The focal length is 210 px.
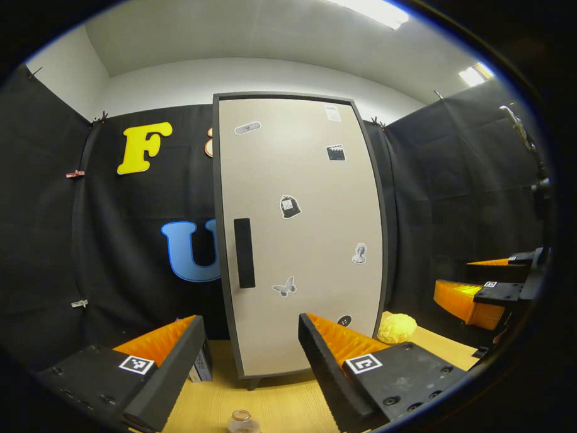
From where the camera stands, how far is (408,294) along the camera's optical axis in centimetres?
103.1

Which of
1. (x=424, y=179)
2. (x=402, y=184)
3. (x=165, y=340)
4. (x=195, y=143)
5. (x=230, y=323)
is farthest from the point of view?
(x=402, y=184)

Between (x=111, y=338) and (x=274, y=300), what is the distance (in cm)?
105.9

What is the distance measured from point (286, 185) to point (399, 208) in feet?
3.40

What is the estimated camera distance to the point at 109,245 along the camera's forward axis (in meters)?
0.65

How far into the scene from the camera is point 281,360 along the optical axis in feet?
1.27

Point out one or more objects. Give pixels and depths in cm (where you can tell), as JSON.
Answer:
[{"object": "small clear bottle", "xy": [244, 428]}, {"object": "book", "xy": [201, 367], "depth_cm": 42.7}, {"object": "wooden table", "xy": [283, 402]}, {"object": "dark handle", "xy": [244, 252], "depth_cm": 37.5}, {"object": "cabinet", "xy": [299, 232], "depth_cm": 40.5}]

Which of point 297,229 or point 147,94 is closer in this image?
point 297,229

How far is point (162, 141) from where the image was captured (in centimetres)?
77.6

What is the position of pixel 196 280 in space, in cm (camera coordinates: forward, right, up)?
(78.1, -39.0, -31.5)

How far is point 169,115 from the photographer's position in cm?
79.8

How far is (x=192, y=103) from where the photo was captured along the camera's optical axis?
0.86 meters

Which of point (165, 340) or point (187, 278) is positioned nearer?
point (165, 340)

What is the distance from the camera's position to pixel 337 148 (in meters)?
0.44

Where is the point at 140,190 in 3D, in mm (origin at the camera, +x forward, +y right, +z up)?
(728, -648, 143)

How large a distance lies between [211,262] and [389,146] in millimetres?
1331

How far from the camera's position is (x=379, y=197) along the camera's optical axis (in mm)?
445

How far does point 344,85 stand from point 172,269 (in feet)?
5.59
